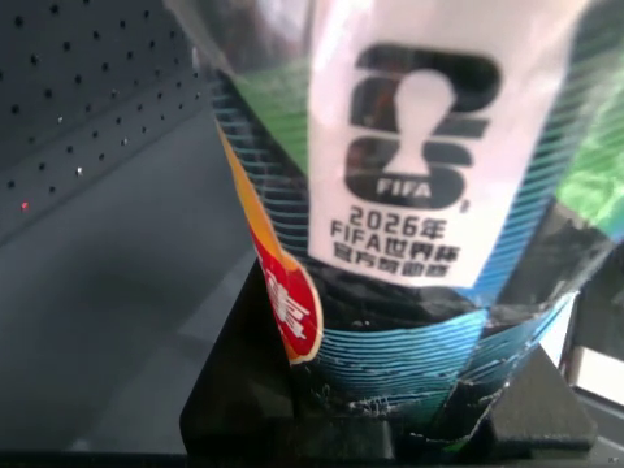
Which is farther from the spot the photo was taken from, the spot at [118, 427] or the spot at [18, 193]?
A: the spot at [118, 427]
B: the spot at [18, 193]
B
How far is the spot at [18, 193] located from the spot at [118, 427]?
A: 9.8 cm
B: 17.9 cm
B
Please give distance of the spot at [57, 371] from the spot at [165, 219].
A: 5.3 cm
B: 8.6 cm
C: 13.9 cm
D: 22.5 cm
C
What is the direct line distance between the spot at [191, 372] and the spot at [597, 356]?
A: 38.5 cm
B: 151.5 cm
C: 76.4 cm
A
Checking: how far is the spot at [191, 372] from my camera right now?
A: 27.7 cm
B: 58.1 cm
A
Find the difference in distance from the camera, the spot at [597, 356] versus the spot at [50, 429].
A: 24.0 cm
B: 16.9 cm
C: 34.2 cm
B
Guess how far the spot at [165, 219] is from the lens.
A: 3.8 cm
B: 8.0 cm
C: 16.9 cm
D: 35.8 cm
D
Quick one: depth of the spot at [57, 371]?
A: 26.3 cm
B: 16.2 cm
A
